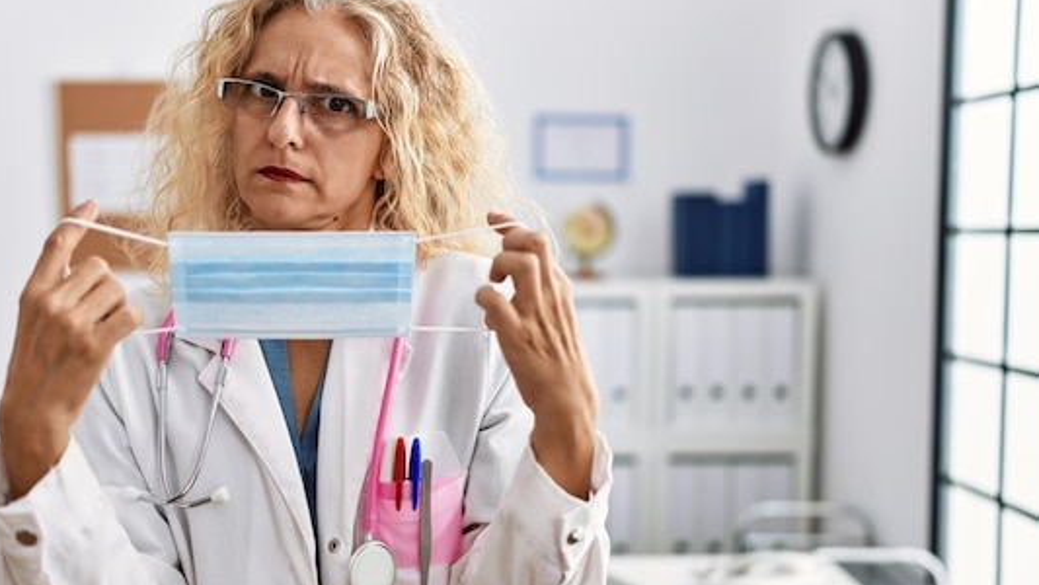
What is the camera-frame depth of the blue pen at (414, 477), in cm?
122.5
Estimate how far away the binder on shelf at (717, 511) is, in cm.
349.4
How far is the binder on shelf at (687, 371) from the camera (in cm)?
342.8
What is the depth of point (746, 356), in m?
3.43
